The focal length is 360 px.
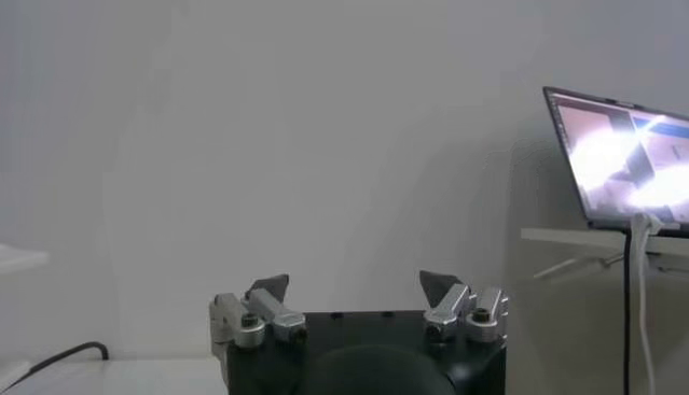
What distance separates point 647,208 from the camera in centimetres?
52.4

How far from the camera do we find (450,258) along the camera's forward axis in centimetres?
58.5

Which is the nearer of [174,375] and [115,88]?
[174,375]

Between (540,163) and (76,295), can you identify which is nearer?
(76,295)

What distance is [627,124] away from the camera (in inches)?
23.62

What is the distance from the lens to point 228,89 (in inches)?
21.06

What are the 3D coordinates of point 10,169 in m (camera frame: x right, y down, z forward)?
(-0.451, -0.038, 0.477)

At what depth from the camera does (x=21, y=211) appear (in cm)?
47.6

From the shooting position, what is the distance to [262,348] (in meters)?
0.143

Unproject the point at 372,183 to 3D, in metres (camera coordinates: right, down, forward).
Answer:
(0.045, -0.022, 0.569)

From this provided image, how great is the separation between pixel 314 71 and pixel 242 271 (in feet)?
1.073

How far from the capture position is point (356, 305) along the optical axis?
0.546 m

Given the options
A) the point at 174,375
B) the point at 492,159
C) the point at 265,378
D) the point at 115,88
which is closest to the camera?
the point at 265,378

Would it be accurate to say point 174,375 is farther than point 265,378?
Yes

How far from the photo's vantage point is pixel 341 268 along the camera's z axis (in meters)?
0.548

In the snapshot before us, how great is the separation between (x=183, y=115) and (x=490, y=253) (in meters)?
0.535

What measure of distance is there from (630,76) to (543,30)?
21.1 centimetres

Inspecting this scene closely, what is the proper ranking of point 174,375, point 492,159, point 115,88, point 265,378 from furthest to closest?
point 492,159 → point 115,88 → point 174,375 → point 265,378

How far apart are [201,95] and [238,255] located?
0.800ft

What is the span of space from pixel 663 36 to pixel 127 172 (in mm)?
1027

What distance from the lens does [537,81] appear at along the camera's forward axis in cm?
64.7

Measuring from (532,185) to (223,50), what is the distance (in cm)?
56.1

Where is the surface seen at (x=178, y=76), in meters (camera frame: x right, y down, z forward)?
(-0.244, -0.177, 0.523)
